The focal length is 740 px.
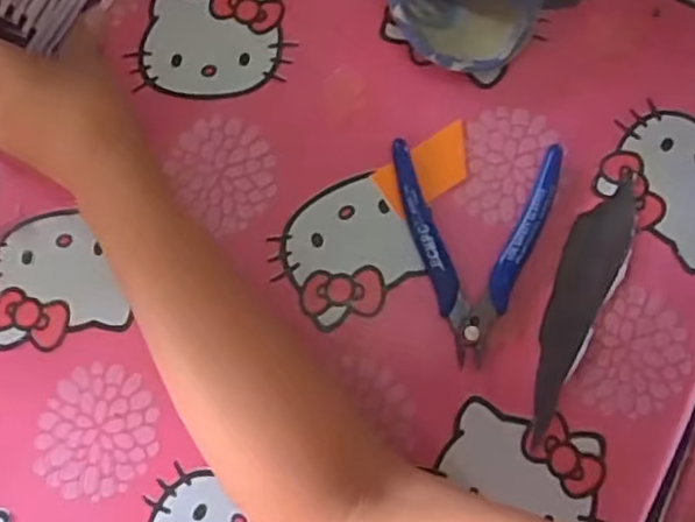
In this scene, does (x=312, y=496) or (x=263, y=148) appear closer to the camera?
(x=312, y=496)

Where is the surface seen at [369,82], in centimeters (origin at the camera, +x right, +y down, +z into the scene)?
(1.2, -10.0, 41.3)

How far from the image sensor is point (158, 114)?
0.412 metres

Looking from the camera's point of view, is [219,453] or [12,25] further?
[12,25]

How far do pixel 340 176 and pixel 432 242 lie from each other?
63mm

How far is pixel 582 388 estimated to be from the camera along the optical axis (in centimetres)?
37.4

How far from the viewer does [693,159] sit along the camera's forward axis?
398 millimetres

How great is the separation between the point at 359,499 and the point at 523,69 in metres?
0.255

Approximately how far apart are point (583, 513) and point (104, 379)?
252 mm

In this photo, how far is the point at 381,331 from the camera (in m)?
0.384

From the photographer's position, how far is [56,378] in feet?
1.261

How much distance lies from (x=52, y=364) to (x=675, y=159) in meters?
0.350

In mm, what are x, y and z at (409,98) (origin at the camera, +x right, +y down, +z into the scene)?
(34, -91, 411)

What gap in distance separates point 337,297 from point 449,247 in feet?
0.214

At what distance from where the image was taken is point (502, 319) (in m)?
0.381

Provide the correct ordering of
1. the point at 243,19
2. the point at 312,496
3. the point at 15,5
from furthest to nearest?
the point at 243,19
the point at 15,5
the point at 312,496

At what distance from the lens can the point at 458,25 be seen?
1.345 feet

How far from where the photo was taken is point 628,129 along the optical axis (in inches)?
15.87

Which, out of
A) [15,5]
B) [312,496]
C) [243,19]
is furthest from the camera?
[243,19]

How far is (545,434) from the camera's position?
0.370 metres

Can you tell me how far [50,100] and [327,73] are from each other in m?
0.149

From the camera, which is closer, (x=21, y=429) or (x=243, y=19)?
(x=21, y=429)

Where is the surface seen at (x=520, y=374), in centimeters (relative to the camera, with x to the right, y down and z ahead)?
(8.8, 5.8, 37.6)
